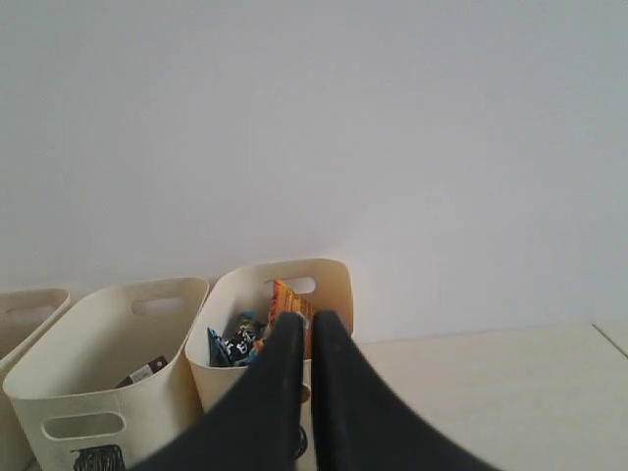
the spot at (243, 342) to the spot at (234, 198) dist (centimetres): 19.6
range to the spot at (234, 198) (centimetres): 65.5
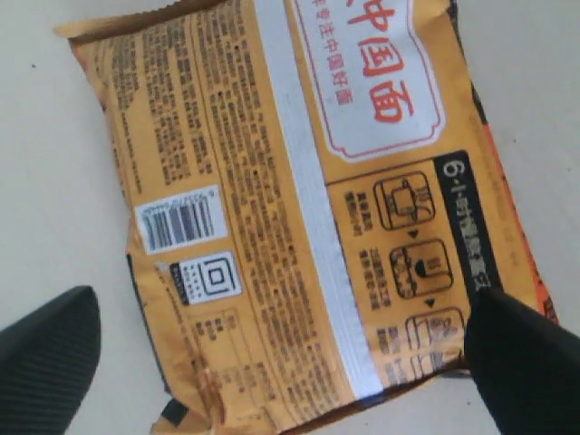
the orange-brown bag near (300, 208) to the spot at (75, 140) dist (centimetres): 11.7
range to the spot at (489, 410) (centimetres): 11.1
